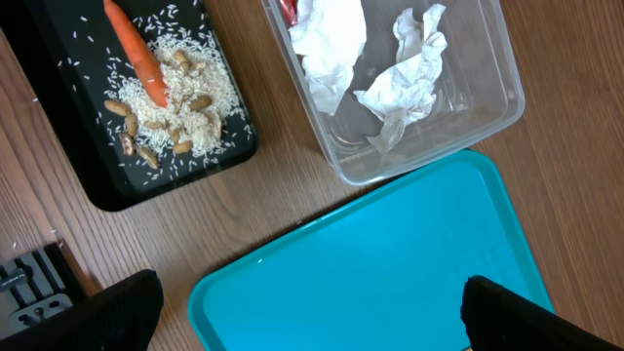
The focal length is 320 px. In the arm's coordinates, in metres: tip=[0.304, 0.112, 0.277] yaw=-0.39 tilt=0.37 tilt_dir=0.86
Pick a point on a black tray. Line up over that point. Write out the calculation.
Black tray: pixel (40, 22)
Going straight down, the gripper lands at: (284, 179)
Offset right in the image ≈ -0.255 m
Offset up in the image ≈ 0.165 m
Image right, in the arm's axes = (cos(yaw), sin(yaw)) = (cos(-0.39), sin(-0.39)) = (0.925, -0.380)
Image up, in the arm's axes = (-sin(yaw), cos(yaw)) = (0.380, 0.925)
Move = offset right × image right + offset up × image up = -0.255 × (0.925, -0.380) + 0.165 × (0.380, 0.925) = (-0.173, 0.250) m
Goal = tip + move = (0.304, 0.112) + (-0.173, 0.250) = (0.131, 0.362) m
Distance to move = √((-0.173)² + 0.250²) = 0.304 m
Already lined up (within 0.02 m)? 0.304 ≥ 0.02, so no
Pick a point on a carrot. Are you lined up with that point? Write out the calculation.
Carrot: pixel (143, 61)
Going straight down, the gripper lands at: (284, 179)
Offset right in the image ≈ -0.144 m
Offset up in the image ≈ 0.124 m
Image right, in the arm's axes = (cos(yaw), sin(yaw)) = (cos(-0.39), sin(-0.39)) = (0.925, -0.380)
Image up, in the arm's axes = (-sin(yaw), cos(yaw)) = (0.380, 0.925)
Move = offset right × image right + offset up × image up = -0.144 × (0.925, -0.380) + 0.124 × (0.380, 0.925) = (-0.086, 0.169) m
Goal = tip + move = (0.304, 0.112) + (-0.086, 0.169) = (0.218, 0.281) m
Distance to move = √((-0.086)² + 0.169²) = 0.190 m
Lined up (within 0.02 m)? 0.190 ≥ 0.02, so no
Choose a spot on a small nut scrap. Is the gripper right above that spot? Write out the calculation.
Small nut scrap: pixel (118, 107)
Going straight down, the gripper lands at: (284, 179)
Offset right in the image ≈ -0.181 m
Offset up in the image ≈ 0.079 m
Image right, in the arm's axes = (cos(yaw), sin(yaw)) = (cos(-0.39), sin(-0.39)) = (0.925, -0.380)
Image up, in the arm's axes = (-sin(yaw), cos(yaw)) = (0.380, 0.925)
Move = offset right × image right + offset up × image up = -0.181 × (0.925, -0.380) + 0.079 × (0.380, 0.925) = (-0.137, 0.142) m
Goal = tip + move = (0.304, 0.112) + (-0.137, 0.142) = (0.167, 0.254) m
Distance to move = √((-0.137)² + 0.142²) = 0.197 m
Lined up (within 0.02 m)? 0.197 ≥ 0.02, so no
